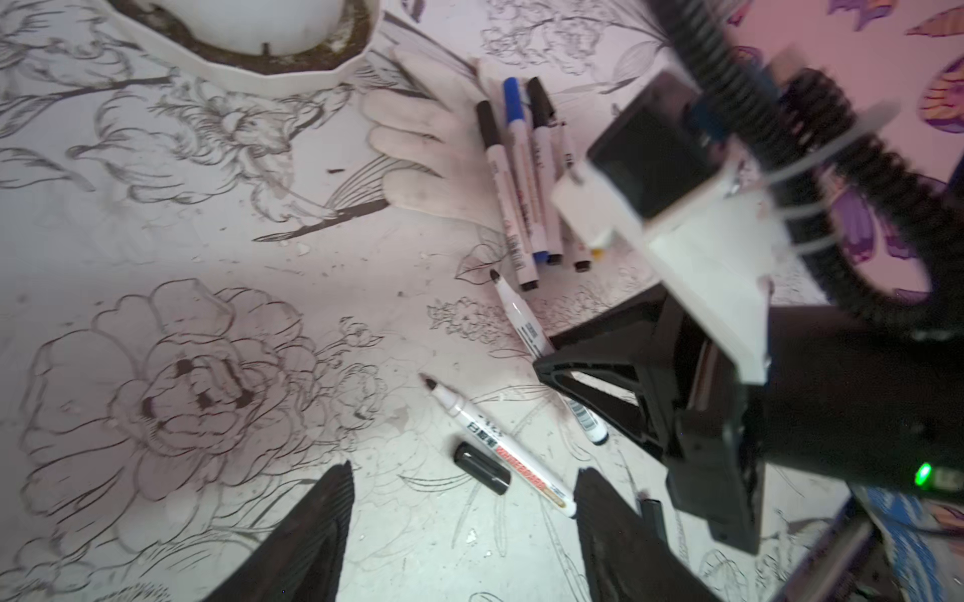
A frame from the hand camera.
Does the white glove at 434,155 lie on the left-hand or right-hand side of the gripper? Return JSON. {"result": "left"}
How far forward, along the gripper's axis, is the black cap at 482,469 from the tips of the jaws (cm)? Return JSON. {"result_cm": 6.8}
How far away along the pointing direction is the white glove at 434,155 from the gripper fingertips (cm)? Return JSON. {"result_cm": 18.4}
